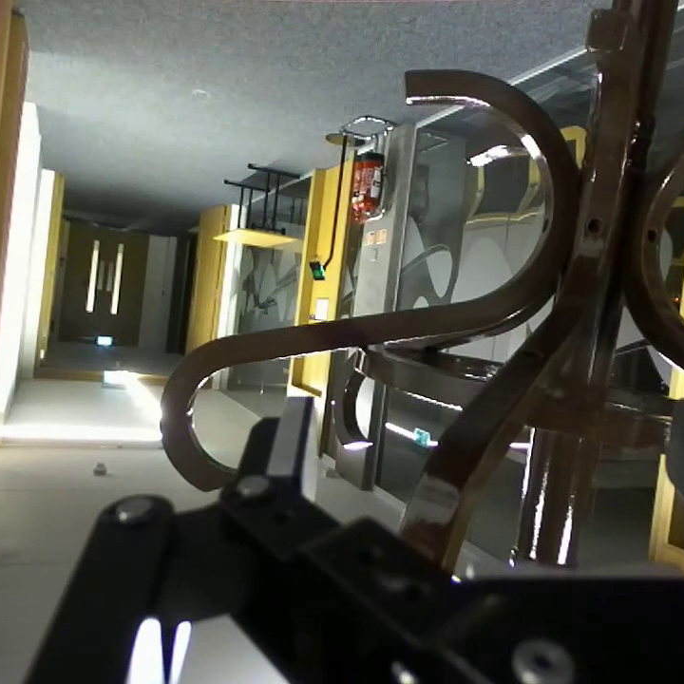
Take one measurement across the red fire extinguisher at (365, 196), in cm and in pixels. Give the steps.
Actual span: about 58.1 cm
Edge pixels: (364, 221), (369, 152)
Span in pixels = sqrt((369 - 364)^2 + (221 - 152)^2) = 69 px
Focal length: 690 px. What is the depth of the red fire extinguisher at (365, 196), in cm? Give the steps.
Distance from the camera = focal length * actual span / span in pixels = 690 * 58.1 / 69 = 581.0 cm
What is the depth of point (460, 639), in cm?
7.7
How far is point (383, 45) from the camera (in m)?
3.898
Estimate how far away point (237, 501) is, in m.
0.110
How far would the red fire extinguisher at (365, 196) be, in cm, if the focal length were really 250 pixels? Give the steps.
Distance from the camera = focal length * actual span / span in pixels = 250 * 58.1 / 69 = 210.5 cm
